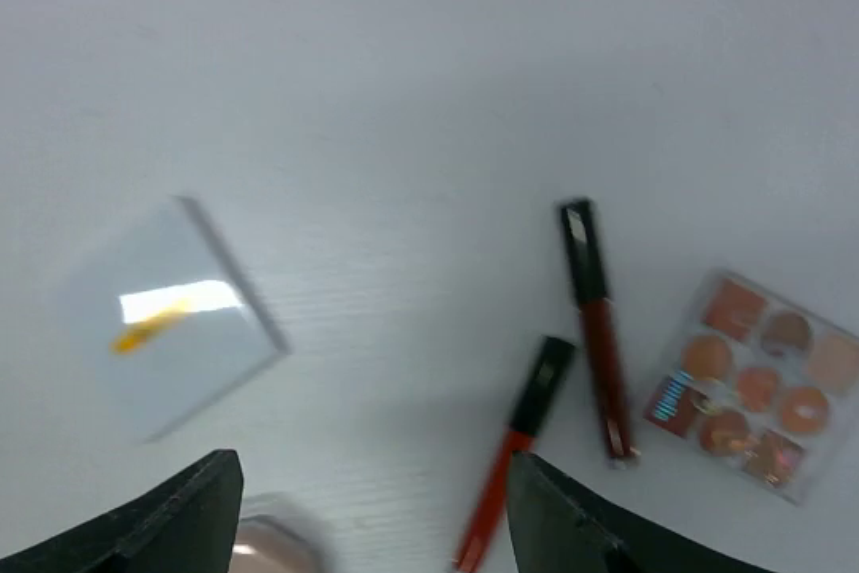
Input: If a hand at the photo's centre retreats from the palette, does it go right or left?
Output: left
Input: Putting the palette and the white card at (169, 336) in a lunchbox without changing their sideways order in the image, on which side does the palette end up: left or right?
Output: right
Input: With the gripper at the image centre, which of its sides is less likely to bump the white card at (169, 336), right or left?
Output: right
